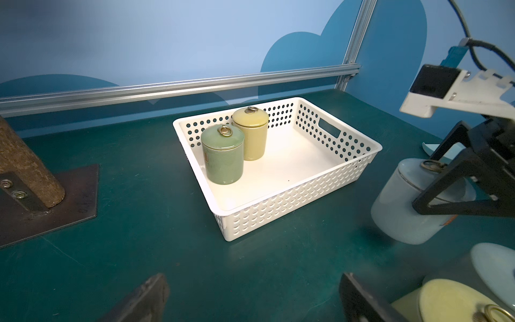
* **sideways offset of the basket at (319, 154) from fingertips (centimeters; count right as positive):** 15.2
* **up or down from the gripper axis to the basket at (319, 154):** down
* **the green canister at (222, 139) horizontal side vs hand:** left
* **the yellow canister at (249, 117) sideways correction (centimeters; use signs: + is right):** -1.0
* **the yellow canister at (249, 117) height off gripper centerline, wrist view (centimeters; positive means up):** 1.8
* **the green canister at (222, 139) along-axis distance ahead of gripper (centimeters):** 23.3
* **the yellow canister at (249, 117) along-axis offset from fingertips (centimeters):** 30.1
